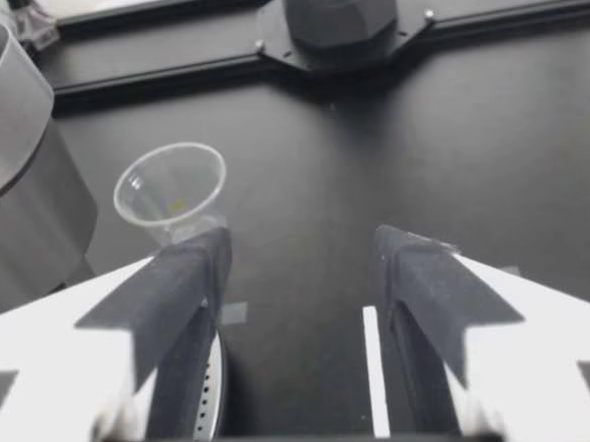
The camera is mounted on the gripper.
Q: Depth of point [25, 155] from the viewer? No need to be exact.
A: 26cm
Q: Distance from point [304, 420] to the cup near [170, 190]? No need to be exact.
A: 24cm
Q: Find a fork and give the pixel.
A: This image doesn't seem to have a fork in it.
